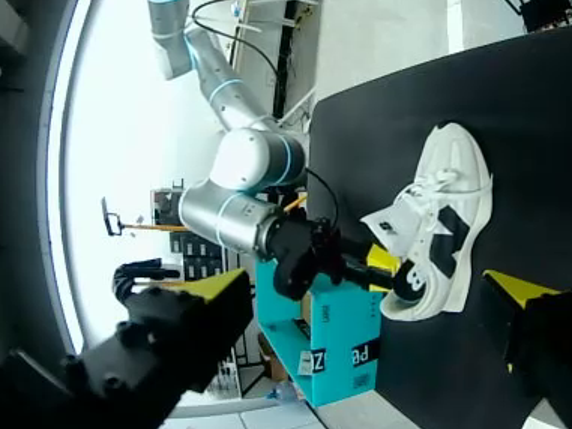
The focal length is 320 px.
Camera distance of the spot at (314, 267)? Answer in centimetres. Answer in JSON. -> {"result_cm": 43.6}
From the camera's point of view, is the spot at (401, 29) or the spot at (407, 327) farther away? Answer in JSON. -> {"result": "spot at (401, 29)"}
Which object lies further away from the lens, the spot at (107, 267) or the spot at (479, 218)? Answer in JSON. -> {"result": "spot at (107, 267)"}
Next: the spot at (349, 426) or the spot at (523, 66), which is closer to the camera? Answer in JSON. -> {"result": "spot at (523, 66)"}
How far would I have to move to get from the spot at (349, 426) to the spot at (401, 29) in a straight line? Answer in centimetres. Answer in JSON. -> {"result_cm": 322.0}
